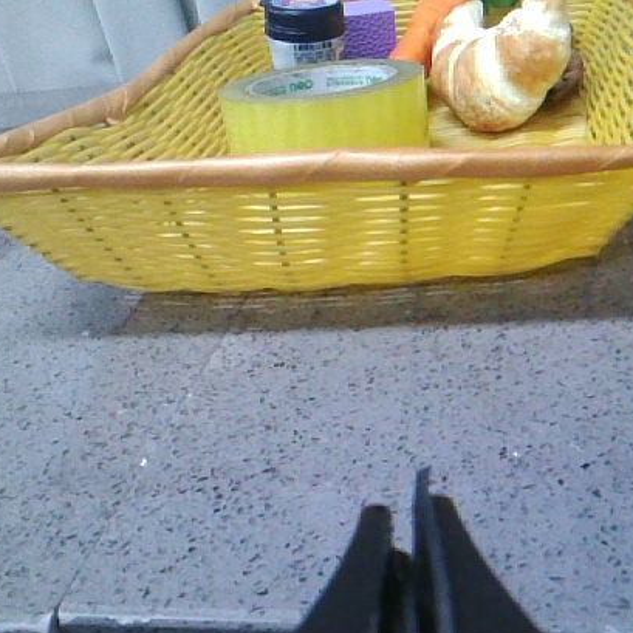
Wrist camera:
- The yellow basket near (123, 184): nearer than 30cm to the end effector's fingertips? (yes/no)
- Yes.
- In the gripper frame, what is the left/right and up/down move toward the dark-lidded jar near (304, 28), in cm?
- Left 5.9cm, up 9.1cm.
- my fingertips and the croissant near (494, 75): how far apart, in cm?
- 38.1cm.
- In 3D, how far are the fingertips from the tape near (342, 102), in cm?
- 29.5cm.
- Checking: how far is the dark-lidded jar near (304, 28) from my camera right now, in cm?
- 44.5cm.
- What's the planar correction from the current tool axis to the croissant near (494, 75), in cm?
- Right 5.2cm, up 6.6cm.
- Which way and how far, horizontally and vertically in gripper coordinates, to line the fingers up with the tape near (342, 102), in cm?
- Left 3.0cm, up 5.4cm.
